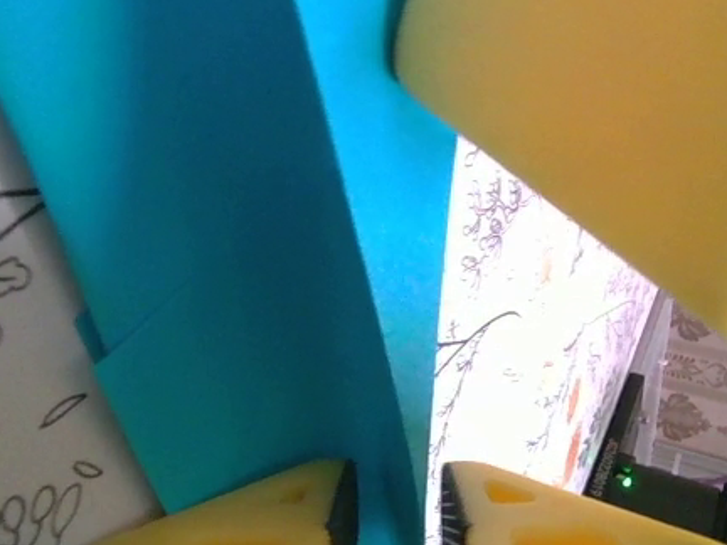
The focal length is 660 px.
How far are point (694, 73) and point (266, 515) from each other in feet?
0.201

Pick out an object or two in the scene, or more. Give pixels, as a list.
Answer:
- paper (228, 147)

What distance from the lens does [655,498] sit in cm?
37.9

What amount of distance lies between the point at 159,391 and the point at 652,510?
38.0 centimetres

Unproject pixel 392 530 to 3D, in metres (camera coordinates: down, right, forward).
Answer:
(0.034, 0.004, 0.088)

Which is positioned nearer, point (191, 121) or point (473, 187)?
point (191, 121)

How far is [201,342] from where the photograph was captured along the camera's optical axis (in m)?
0.068

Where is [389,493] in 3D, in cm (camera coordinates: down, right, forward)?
(2.9, 0.3, 8.5)

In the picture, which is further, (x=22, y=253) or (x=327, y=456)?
(x=327, y=456)

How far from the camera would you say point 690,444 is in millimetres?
720

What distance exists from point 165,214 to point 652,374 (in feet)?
1.943

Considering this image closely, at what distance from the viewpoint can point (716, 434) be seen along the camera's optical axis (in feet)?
2.293

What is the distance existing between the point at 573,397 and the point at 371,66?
259 millimetres

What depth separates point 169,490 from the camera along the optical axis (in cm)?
7.4

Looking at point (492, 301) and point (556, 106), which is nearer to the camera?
point (556, 106)

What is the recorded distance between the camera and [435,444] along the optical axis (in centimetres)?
15.2

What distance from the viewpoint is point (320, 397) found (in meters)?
0.078

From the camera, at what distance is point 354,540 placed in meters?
0.087
